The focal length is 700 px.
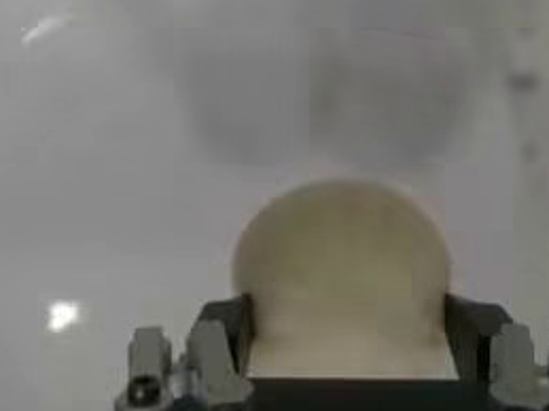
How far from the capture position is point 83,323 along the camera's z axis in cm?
33.9

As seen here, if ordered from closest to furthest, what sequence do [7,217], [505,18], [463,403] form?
[463,403] → [7,217] → [505,18]

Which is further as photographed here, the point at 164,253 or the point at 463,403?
the point at 164,253

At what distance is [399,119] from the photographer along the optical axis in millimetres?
349

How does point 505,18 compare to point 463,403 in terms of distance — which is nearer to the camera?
point 463,403

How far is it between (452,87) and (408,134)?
3.3 centimetres

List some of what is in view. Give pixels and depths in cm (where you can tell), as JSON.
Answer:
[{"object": "plate", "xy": [11, 183], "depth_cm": 32.7}, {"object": "bun", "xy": [338, 265]}]

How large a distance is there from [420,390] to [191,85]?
211 millimetres

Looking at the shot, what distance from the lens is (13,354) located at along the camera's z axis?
1.101ft

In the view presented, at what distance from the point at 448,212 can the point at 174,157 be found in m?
0.141

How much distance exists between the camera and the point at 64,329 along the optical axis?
13.32 inches

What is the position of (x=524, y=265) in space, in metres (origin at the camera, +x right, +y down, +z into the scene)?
(0.135, 0.032, 0.368)

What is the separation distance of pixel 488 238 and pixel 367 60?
0.112 m

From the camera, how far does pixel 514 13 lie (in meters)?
0.358

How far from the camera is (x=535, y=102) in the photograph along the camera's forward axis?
0.364m

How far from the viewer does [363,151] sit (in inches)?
13.74

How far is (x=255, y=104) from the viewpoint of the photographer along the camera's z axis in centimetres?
34.0

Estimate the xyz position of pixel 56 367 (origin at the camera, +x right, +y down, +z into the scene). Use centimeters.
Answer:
(-10.2, 7.5, 33.9)
